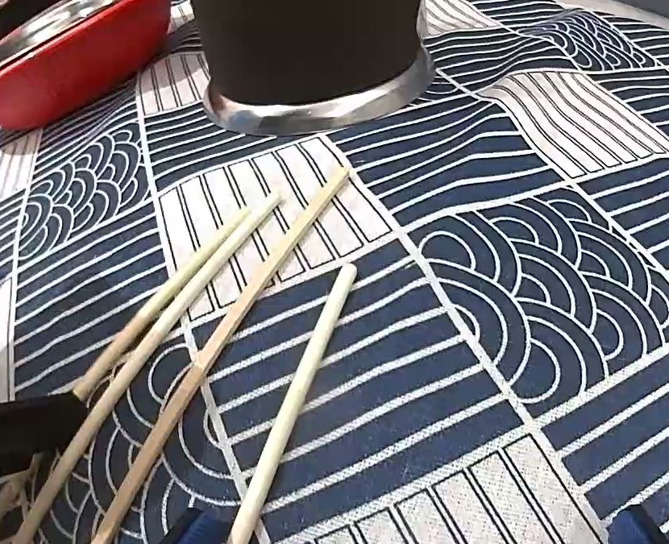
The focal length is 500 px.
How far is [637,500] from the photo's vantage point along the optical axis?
9.7 centimetres

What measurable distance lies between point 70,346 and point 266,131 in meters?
0.122

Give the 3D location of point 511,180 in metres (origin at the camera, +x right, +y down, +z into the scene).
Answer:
(0.065, -0.037, 0.178)

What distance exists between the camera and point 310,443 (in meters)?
0.123

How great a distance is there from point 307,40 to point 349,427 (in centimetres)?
15.2

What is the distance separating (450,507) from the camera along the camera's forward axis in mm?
106

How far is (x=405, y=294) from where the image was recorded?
0.149 meters

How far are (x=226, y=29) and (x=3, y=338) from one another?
0.154 metres

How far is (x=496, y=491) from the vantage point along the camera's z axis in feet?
0.350

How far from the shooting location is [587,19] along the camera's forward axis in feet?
0.921

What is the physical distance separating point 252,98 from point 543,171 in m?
0.129

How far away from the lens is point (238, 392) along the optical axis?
13.6 cm

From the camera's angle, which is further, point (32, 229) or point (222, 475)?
point (32, 229)

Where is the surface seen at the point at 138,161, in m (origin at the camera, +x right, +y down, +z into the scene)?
(-0.093, -0.056, 0.221)

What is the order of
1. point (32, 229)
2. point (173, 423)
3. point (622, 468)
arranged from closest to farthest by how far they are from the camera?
1. point (622, 468)
2. point (173, 423)
3. point (32, 229)

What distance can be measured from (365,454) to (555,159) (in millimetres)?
140

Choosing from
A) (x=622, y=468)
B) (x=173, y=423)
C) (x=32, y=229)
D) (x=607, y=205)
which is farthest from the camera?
(x=32, y=229)

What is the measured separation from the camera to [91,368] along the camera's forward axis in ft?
0.484

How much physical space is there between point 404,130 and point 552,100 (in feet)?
0.253

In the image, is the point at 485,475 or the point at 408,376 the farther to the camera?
the point at 408,376

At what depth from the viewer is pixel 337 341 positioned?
0.141 m

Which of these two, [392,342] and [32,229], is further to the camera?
[32,229]

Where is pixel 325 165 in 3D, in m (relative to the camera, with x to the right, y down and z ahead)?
(-0.004, -0.043, 0.195)
